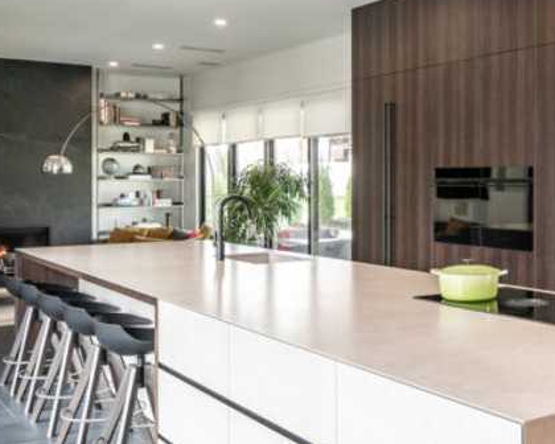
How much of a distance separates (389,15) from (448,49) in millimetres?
861

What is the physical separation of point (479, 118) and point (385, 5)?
60.7 inches

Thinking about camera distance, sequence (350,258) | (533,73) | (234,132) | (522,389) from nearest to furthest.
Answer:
(522,389), (533,73), (350,258), (234,132)

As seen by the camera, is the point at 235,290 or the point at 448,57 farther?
the point at 448,57

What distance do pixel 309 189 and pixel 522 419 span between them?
24.2 ft

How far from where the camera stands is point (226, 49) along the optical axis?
30.3 ft

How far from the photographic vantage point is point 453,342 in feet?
7.04

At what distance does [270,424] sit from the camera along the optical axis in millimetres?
2395

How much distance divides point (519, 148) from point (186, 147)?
7.11m

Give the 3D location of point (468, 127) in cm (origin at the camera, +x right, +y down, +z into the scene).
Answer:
(136, -67, 556)

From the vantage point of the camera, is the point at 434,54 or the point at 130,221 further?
the point at 130,221

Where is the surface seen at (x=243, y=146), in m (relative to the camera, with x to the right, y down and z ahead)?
(-0.41, -0.98, 10.32)

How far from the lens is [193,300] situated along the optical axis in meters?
3.03

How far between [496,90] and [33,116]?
6919 millimetres

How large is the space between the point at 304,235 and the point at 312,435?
6860 mm

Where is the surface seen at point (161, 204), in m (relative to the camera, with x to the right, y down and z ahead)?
(-1.59, -0.27, 11.49)

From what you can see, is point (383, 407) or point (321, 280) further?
point (321, 280)

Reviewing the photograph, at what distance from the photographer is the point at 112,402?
486cm

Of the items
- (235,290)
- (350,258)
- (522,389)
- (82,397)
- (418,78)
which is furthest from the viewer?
(350,258)

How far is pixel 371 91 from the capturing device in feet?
21.7

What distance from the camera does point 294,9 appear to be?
703cm

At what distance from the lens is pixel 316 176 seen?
877cm

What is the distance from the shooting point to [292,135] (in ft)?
29.8
